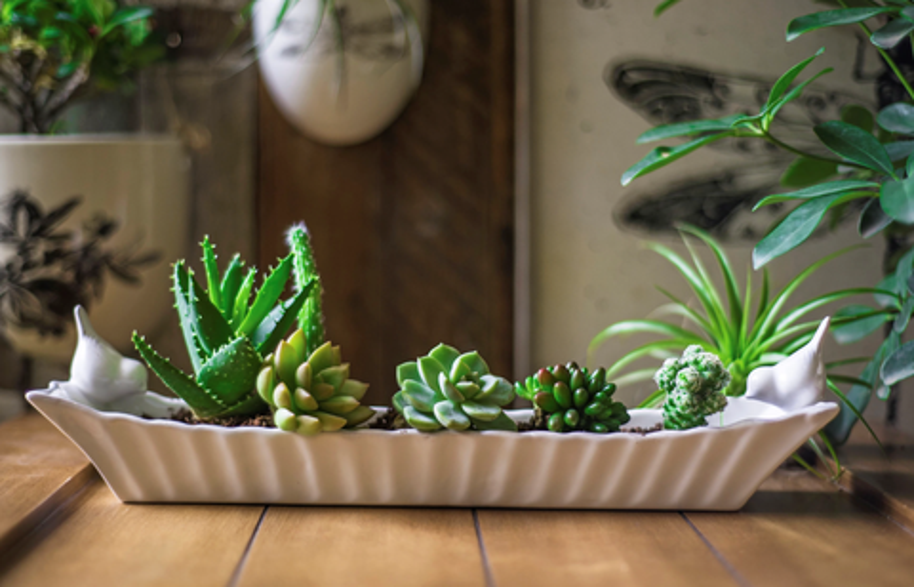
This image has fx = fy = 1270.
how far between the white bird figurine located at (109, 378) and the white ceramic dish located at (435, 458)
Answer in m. 0.18 meters
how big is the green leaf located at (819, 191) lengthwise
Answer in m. 0.07 meters
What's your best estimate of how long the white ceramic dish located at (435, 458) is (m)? 0.39 meters
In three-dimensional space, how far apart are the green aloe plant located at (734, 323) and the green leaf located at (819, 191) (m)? 0.13 meters
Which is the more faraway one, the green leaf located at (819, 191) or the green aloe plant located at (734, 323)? the green aloe plant
